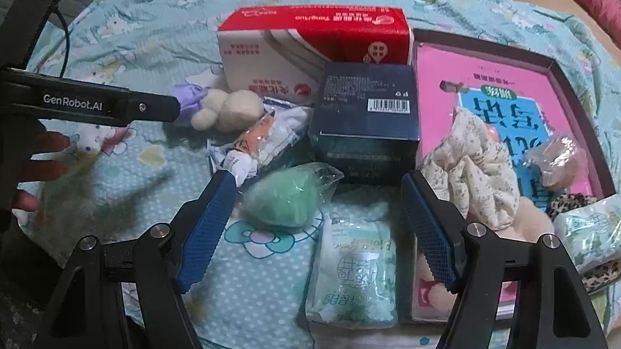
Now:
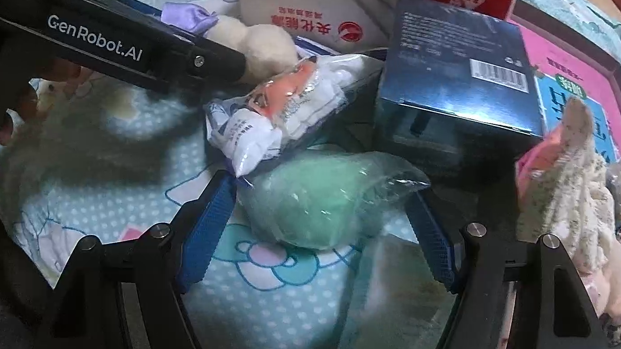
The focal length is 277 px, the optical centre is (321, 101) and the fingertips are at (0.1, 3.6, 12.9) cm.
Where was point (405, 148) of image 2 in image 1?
[338, 160]
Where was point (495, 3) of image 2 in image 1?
[398, 52]
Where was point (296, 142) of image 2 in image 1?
[267, 167]
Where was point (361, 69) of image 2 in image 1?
[303, 116]
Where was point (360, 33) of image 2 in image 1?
[309, 90]
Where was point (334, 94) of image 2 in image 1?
[288, 134]
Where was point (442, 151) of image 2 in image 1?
[362, 159]
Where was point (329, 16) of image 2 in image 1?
[286, 81]
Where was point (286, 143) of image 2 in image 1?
[260, 167]
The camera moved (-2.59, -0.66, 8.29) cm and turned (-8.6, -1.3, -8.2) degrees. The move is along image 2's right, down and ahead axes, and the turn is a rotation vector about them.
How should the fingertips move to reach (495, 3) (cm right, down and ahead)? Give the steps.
In image 1: (398, 52)
Lens distortion: too large to triangulate
Depth by eye ≈ 12.9 cm
Right of the camera ≈ 10.0 cm
Down from the camera ≈ -5.6 cm
Offset = (right, down, depth) − fingertips = (10.0, -5.6, 12.9) − (0.1, 3.6, 12.9) = (9.9, -9.2, 0.0) cm
Between the fingers? no
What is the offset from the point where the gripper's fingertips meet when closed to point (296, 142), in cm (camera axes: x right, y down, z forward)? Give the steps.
In image 1: (267, 167)
Lens distortion: too large to triangulate
Depth by eye ≈ 12.8 cm
Right of the camera = (x − centre x) × depth ÷ focal length = (296 − 321) × 12.8 ÷ 277 = -1.2 cm
Down from the camera = (y − centre y) × depth ÷ focal length = (142 − 101) × 12.8 ÷ 277 = 1.9 cm
Offset = (right, down, depth) − fingertips = (-1.2, 1.9, 12.8) − (0.1, 3.6, 12.9) = (-1.3, -1.7, -0.1) cm
Between the fingers? maybe
